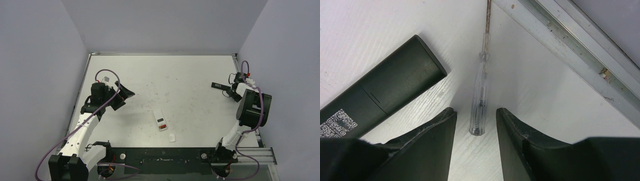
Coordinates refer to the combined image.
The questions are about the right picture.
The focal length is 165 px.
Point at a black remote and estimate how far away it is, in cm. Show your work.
Pixel: (387, 86)
Endpoints: (362, 76), (391, 114)
Apparent span = sqrt((391 - 362)^2 + (114 - 76)^2) = 48 px
Physical span: about 3.9 cm
Depth = focal length * physical span / apparent span = 165 * 3.9 / 48 = 13.4 cm
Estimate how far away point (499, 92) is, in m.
0.15
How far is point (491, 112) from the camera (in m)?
0.15
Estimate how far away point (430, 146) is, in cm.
7.1
